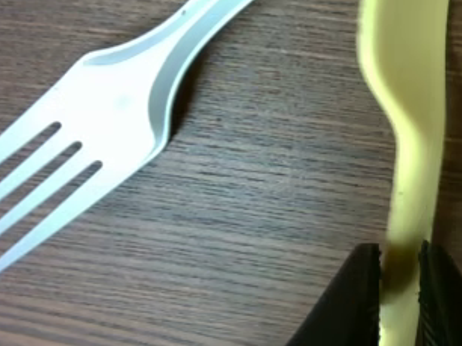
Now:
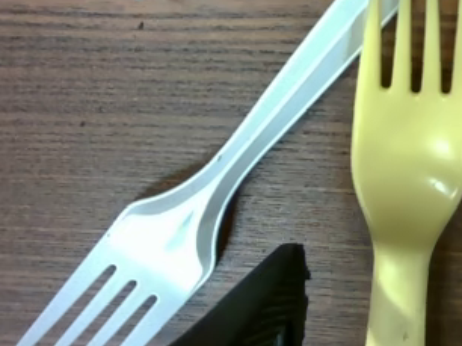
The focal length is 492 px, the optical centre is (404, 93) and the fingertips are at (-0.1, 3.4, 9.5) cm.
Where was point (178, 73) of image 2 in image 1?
out of view
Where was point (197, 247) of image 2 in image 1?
[149, 111]
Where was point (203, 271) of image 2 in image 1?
[155, 139]
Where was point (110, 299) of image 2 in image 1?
[46, 163]
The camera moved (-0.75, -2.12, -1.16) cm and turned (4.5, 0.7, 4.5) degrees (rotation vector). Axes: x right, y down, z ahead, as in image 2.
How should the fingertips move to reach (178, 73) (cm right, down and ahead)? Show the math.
Match in image 1: out of view, so can't triangulate
Depth by eye ≈ 11.0 cm
Right of the camera = (x - centre x) * depth / focal length = (178 - 404) * 11.0 / 492 = -5.1 cm
Down from the camera = (y - centre y) * depth / focal length = (73 - 93) * 11.0 / 492 = -0.4 cm
Offset = (right, down, depth) - fingertips = (-5.1, -0.4, 11.0) - (-0.1, 3.4, 9.5) = (-5.0, -3.8, 1.5) cm
Between the fingers? no
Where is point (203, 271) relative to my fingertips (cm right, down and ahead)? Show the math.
Match in image 1: (155, 139)
Lens distortion: small
With the camera's turn undone = (155, 139) rotated by (-4.5, -0.7, -4.5) degrees = (150, 199)
Parallax in y = 199 - 271 = -72 px
Pixels from centre = 199 - 93 = 106 px
Depth = (focal length * move down - pixels from centre * move ahead) / parallax = (492 * (-2.12) - 106 * (-1.16)) / (-72) = (-1043.04 - (-122.96)) / (-72) = -920.08 / (-72) = 12.8 cm
Right of the camera = (x - centre x) * depth / focal length = (203 - 404) * 12.8 / 492 = -5.2 cm
Down from the camera = (y - centre y) * depth / focal length = (271 - 93) * 12.8 / 492 = 4.6 cm
Offset = (right, down, depth) - fingertips = (-5.2, 4.6, 12.8) - (-0.1, 3.4, 9.5) = (-5.1, 1.2, 3.3) cm
Between the fingers? no
